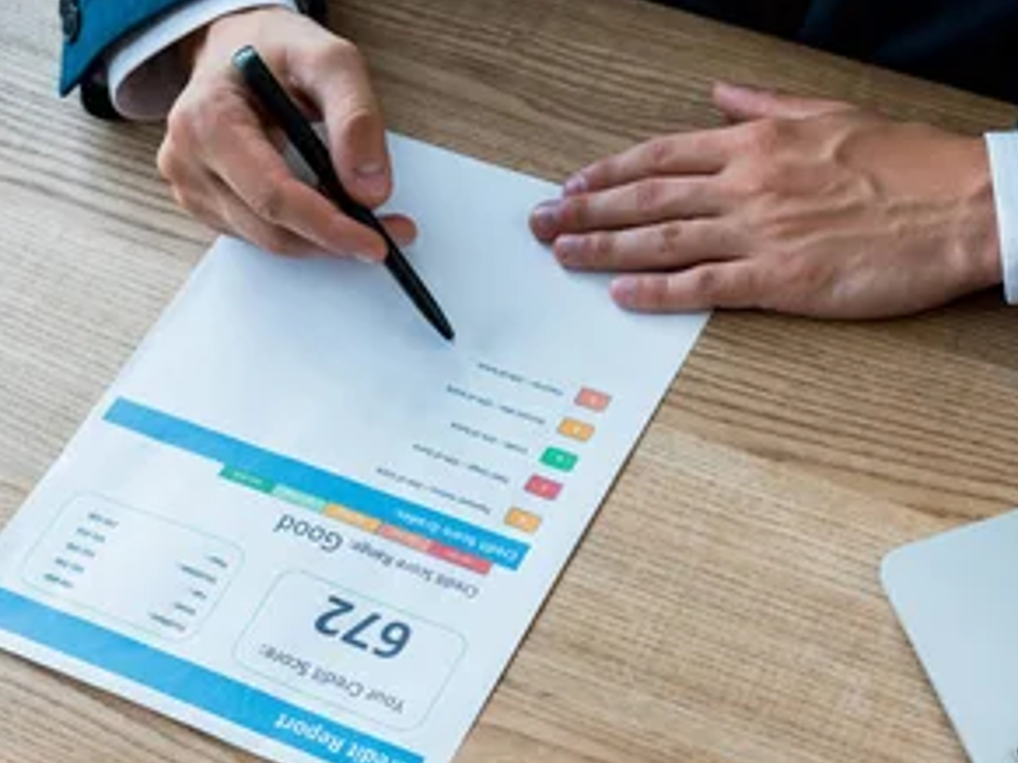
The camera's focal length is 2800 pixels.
Could you tell me how long the black pen is in the real world?
A) 0.135 metres B) 0.079 metres
=> A) 0.135 metres
How wide is the black pen where the fingers would close on it?
=> 0.008 metres
Report the depth value at the black pen.
A) 1.057 metres B) 0.564 metres
=> A) 1.057 metres
